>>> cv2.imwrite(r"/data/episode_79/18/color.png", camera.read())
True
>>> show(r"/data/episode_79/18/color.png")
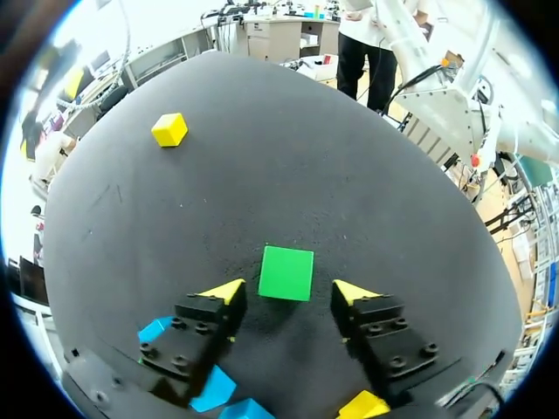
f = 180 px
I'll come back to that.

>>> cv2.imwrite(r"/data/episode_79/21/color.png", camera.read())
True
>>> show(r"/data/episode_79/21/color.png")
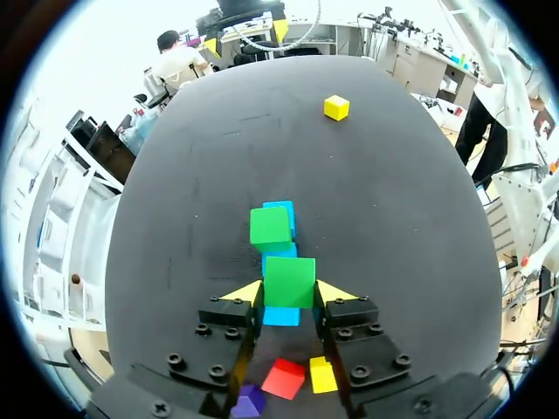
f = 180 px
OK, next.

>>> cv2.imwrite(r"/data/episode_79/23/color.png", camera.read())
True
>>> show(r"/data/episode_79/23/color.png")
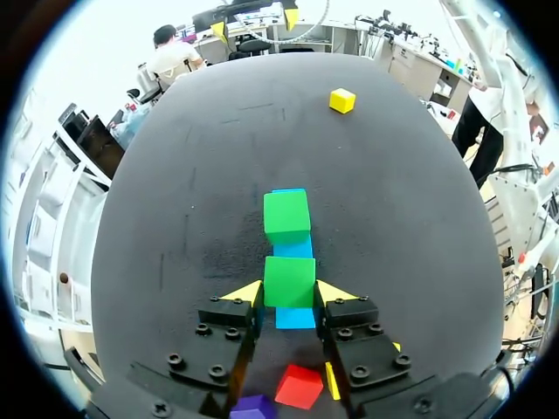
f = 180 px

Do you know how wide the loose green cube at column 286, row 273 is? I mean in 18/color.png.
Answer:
It measures about 31 mm.
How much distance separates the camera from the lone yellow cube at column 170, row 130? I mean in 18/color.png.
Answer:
About 160 mm.
